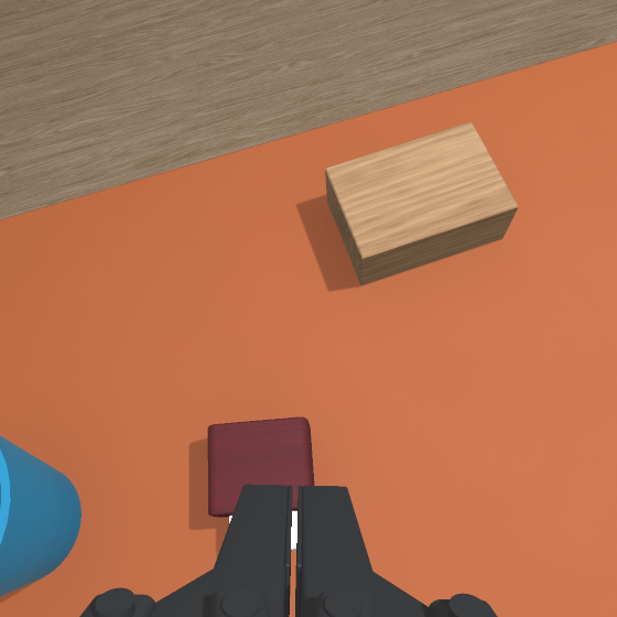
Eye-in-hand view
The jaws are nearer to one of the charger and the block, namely the charger.
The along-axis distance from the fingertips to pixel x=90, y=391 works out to 17.0 cm.
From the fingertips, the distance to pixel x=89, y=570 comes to 18.5 cm.
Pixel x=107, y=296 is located 22.1 cm from the end effector's fingertips.
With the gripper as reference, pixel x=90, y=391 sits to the left.
